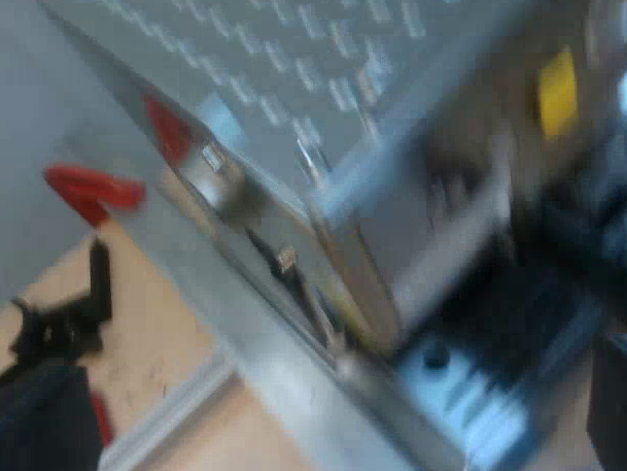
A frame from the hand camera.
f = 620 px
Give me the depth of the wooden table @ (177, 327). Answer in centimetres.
58.1 cm
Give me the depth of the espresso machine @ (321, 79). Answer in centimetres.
21.5 cm
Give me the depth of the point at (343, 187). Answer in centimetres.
19.4 cm
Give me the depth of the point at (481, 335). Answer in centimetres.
43.4 cm
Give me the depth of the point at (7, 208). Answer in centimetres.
78.9 cm
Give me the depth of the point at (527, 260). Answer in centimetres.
45.1 cm
